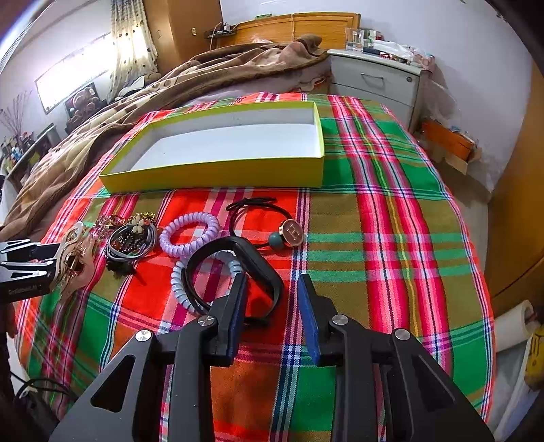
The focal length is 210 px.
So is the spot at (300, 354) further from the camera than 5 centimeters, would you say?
Yes.

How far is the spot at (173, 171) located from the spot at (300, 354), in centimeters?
19.0

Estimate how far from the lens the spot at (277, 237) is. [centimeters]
14.8

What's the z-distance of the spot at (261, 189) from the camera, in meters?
0.193

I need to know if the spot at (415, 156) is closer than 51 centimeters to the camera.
Yes.

